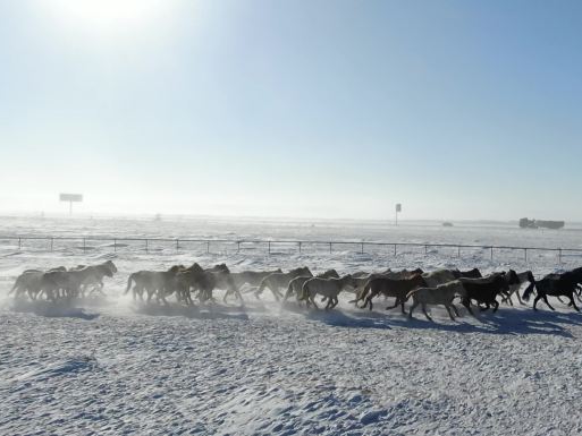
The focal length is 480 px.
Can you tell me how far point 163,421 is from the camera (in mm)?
6446

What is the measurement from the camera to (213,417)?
6.55 metres

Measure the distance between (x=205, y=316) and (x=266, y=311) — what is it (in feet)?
5.93

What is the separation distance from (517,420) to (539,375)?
6.79ft

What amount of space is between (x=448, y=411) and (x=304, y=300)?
9491mm

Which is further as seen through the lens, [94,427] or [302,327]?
[302,327]

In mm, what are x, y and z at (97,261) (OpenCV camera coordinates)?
(-11358, 2554, 28894)

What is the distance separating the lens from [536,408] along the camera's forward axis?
21.6 feet

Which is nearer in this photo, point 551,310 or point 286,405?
point 286,405

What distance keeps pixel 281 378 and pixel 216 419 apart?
174 cm

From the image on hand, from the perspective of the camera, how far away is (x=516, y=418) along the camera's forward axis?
631 cm

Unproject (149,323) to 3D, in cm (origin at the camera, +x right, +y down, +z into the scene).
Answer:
(-366, 274, 1263)

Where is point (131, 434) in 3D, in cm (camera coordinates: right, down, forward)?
(-198, 270, 609)

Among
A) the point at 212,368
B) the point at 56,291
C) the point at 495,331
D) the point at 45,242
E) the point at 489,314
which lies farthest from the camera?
the point at 45,242

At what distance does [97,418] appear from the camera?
6.56 metres

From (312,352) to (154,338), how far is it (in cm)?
366

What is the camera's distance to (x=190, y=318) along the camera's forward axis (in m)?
13.5

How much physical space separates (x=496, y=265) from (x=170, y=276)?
63.1 ft

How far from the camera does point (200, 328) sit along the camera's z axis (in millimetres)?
11865

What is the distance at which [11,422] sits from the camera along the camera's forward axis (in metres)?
6.41

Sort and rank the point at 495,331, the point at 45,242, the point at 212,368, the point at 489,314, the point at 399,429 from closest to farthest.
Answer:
1. the point at 399,429
2. the point at 212,368
3. the point at 495,331
4. the point at 489,314
5. the point at 45,242

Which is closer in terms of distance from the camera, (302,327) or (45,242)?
(302,327)

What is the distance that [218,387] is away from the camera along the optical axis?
7.62m
